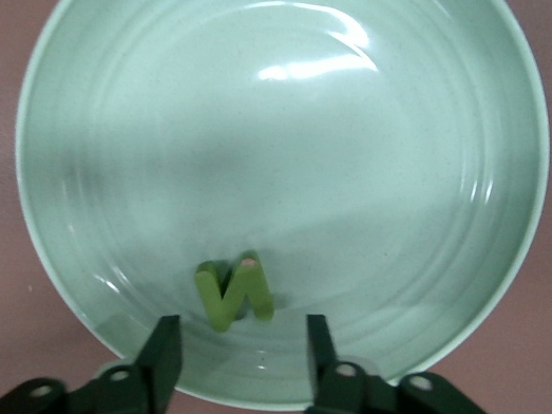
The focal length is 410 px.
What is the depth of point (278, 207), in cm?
17.9
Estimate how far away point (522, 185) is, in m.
0.151
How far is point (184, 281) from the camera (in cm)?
18.8
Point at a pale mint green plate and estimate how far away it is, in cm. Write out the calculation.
Position in the image: (315, 99)
Edges: (18, 170), (547, 170)
Span in the image = 547 - 18 = 529 px
True span: about 19.6 cm
Distance = focal length * true span / span in the image = 410 * 19.6 / 529 = 15.2 cm
